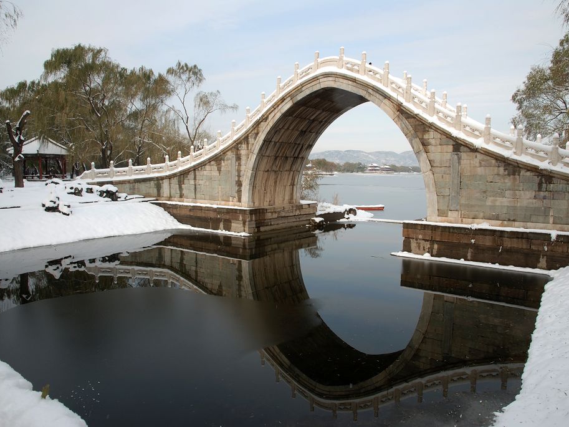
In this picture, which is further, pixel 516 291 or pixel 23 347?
pixel 516 291

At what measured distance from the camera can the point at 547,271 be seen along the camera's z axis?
13.6m

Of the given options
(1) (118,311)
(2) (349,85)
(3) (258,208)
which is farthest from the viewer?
(3) (258,208)

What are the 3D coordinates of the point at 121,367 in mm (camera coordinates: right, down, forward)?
(-2931, 2776, 7807)

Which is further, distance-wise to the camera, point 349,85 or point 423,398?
point 349,85

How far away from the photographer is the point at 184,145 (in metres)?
41.3

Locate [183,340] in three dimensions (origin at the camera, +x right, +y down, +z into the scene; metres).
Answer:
(-2.12, 2.66, 9.06)

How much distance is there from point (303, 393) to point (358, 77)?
1502 centimetres

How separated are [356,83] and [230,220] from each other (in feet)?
33.0

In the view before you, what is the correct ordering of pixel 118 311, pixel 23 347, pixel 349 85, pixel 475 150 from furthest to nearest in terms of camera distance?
pixel 349 85
pixel 475 150
pixel 118 311
pixel 23 347

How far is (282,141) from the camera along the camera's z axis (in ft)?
80.4

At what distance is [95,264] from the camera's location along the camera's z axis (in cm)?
1609

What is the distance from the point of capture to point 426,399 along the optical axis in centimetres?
661

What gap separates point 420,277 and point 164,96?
30.8 m

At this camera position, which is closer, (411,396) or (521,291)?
(411,396)

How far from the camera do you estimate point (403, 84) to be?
58.1 ft

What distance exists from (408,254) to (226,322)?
914 centimetres

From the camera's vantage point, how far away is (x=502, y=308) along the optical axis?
1084 centimetres

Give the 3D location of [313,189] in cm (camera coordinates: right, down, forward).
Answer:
(254, -210, 3786)

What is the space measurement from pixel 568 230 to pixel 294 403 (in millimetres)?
11731

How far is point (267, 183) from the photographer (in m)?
25.3

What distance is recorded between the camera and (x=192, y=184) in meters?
26.5

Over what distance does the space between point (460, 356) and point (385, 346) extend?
144 centimetres
